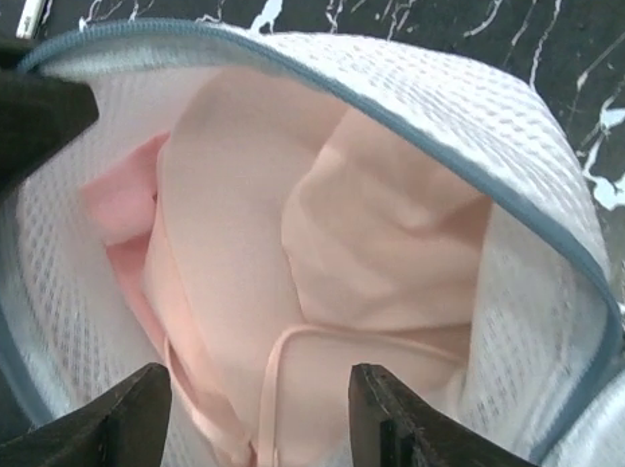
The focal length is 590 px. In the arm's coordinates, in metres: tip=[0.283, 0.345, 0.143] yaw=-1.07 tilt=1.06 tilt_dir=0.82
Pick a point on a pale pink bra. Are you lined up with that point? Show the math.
Pale pink bra: pixel (290, 228)
Where the gripper would land if it went straight down: (334, 372)
Error right in the image ≈ -0.004 m
Error up in the image ≈ 0.044 m
Image right, in the arm's axes = (cos(yaw), sin(yaw)) = (cos(-1.07), sin(-1.07)) = (0.480, -0.877)
Image up, in the arm's axes = (-sin(yaw), cos(yaw)) = (0.877, 0.480)
Move = error right × image right + error up × image up = -0.004 × (0.480, -0.877) + 0.044 × (0.877, 0.480) = (0.037, 0.025) m
Goal = tip + move = (0.283, 0.345) + (0.037, 0.025) = (0.320, 0.370) m
Distance to move = √(0.037² + 0.025²) = 0.045 m
Lined up (within 0.02 m)? 0.045 ≥ 0.02, so no
